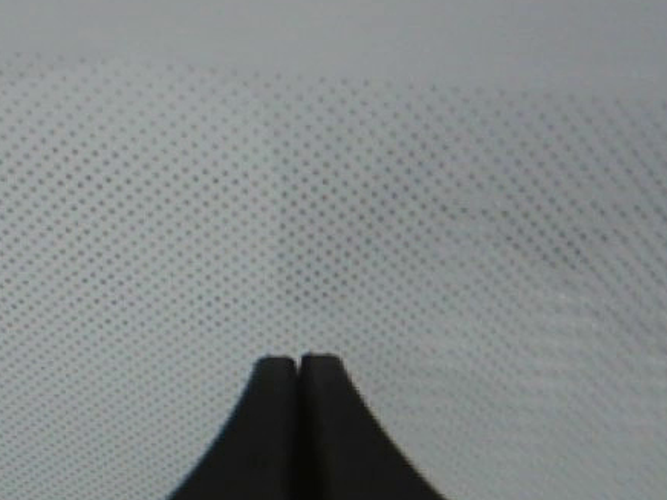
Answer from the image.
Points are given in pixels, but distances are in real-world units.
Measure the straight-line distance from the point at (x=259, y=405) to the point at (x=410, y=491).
2.5 centimeters

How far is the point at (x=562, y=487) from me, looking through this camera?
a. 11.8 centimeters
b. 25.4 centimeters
b. 25.4 centimeters

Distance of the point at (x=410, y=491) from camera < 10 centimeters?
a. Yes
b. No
a. Yes

